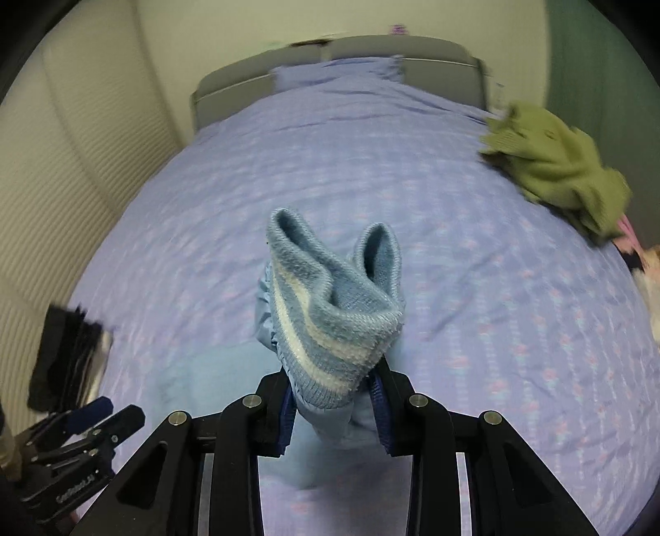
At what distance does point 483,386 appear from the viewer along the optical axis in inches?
10.59

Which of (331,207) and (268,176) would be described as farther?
(268,176)

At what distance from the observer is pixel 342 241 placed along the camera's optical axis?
438 millimetres

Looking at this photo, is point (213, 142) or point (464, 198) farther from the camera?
point (213, 142)

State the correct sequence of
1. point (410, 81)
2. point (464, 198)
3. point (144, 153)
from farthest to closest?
1. point (144, 153)
2. point (410, 81)
3. point (464, 198)

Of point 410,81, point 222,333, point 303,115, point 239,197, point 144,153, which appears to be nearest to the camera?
point 222,333

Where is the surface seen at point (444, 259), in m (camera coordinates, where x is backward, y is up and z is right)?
(-0.391, 0.041, 0.183)

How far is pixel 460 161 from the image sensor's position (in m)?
0.585

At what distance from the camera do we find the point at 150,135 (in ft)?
4.356

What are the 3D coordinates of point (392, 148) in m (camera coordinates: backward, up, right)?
(-0.651, 0.395, 0.170)

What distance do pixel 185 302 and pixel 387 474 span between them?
0.423m

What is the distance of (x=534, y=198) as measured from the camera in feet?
1.501

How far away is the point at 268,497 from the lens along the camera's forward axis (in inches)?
8.16

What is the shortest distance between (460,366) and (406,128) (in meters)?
0.830

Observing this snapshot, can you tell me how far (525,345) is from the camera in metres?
0.284

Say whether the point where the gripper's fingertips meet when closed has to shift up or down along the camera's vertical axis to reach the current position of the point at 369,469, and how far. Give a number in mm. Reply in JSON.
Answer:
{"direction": "down", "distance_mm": 175}

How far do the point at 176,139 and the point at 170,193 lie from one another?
1.531 m

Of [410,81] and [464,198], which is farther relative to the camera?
[410,81]

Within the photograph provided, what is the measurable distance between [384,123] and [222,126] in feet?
2.931

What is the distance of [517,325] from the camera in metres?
0.304

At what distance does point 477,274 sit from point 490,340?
11.5 centimetres

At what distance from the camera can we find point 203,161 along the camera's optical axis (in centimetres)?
85.3

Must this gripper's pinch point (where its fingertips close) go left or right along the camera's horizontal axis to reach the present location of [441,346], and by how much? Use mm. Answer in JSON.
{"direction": "right", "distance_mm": 141}

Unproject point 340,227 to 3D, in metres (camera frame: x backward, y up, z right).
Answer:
(-0.457, 0.103, 0.013)

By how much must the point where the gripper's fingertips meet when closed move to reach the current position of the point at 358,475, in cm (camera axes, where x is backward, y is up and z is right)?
(-9.8, -18.0, 2.7)

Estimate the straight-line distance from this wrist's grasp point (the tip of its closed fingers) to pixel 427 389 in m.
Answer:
0.207

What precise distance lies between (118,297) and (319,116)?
0.962m
